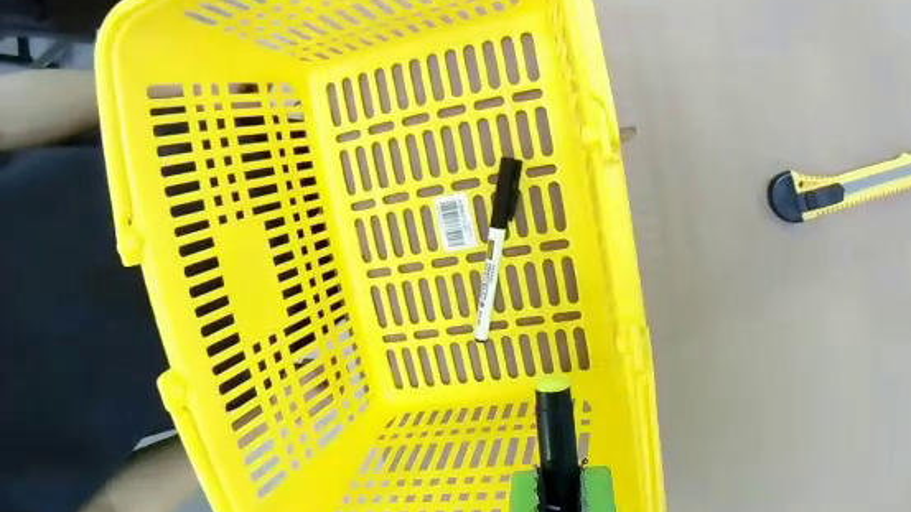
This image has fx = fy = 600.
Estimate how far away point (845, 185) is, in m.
0.368
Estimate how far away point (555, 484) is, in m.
0.138
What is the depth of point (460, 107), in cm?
40.4
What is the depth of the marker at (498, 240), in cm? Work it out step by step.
Physical span ≈ 13.5 cm
Edge pixels: (480, 340), (513, 159)
Span in pixels = √((513 − 480)² + (340 − 159)²) = 184 px
Distance = focal length × physical span ÷ span in pixels = 600 × 13.5 ÷ 184 = 44.0 cm
